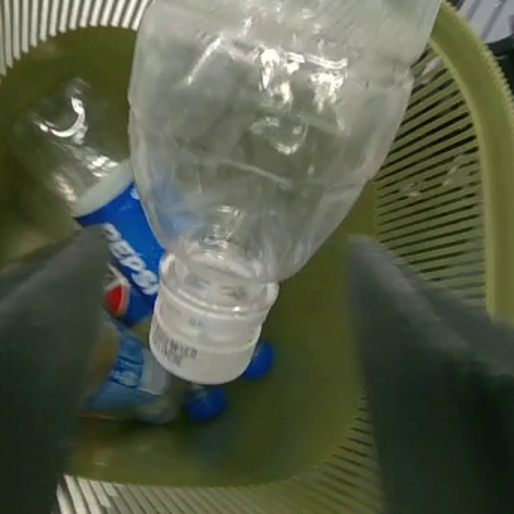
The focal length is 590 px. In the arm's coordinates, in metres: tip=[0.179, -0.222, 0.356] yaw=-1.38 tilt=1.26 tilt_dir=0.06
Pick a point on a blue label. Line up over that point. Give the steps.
Blue label: pixel (135, 248)
Going straight down, the gripper lands at: (75, 338)
Offset right in the image ≈ 0.014 m
Offset up in the image ≈ 0.042 m
Image right, in the arm's axes = (cos(yaw), sin(yaw)) = (cos(-1.38), sin(-1.38)) = (0.190, -0.982)
Image up, in the arm's axes = (-sin(yaw), cos(yaw)) = (0.982, 0.190)
Move = offset right × image right + offset up × image up = 0.014 × (0.190, -0.982) + 0.042 × (0.982, 0.190) = (0.044, -0.006) m
Target = tip + move = (0.179, -0.222) + (0.044, -0.006) = (0.223, -0.228) m
Distance to move = √(0.044² + (-0.006)²) = 0.044 m
Lined up already (within 0.02 m)? 0.044 ≥ 0.02, so no
